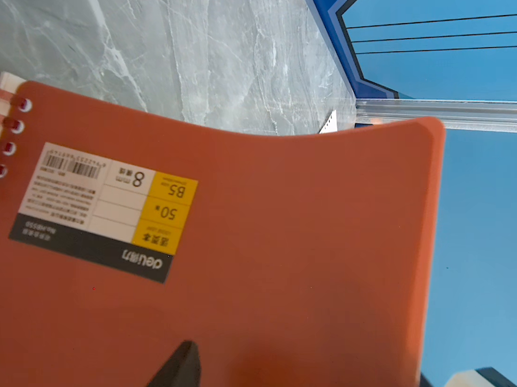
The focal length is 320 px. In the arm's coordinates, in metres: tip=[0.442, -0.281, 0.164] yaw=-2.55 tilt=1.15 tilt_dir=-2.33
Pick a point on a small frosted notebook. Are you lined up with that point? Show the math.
Small frosted notebook: at (137, 231)
Where the gripper would land if it went straight down: (19, 256)
Offset right in the picture ~ 0.002 m
Offset up in the picture ~ 0.026 m
Picture right, in the arm's axes = (cos(yaw), sin(yaw)) = (cos(-2.55), sin(-2.55)) = (-0.830, -0.558)
Picture up, in the arm's axes = (-sin(yaw), cos(yaw)) = (0.558, -0.830)
Move = offset right * picture right + offset up * picture up = 0.002 * (-0.830, -0.558) + 0.026 * (0.558, -0.830) = (0.013, -0.023) m
Target = tip + move = (0.442, -0.281) + (0.013, -0.023) = (0.455, -0.304) m
Distance to move = sqrt(0.013**2 + (-0.023)**2) = 0.026 m
Lined up (within 0.02 m)? 0.026 >= 0.02, so no
